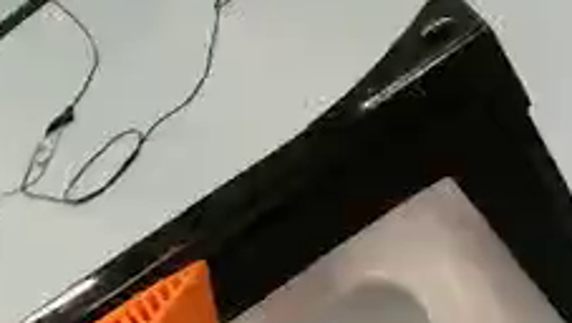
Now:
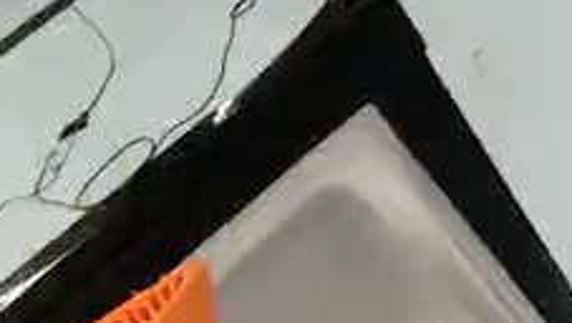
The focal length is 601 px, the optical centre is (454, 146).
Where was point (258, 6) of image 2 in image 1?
out of view
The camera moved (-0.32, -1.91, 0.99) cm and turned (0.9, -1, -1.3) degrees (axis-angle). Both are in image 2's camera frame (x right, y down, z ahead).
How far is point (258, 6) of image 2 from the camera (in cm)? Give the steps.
In image 1: out of view, so can't triangulate
Estimated depth ≈ 243.8 cm
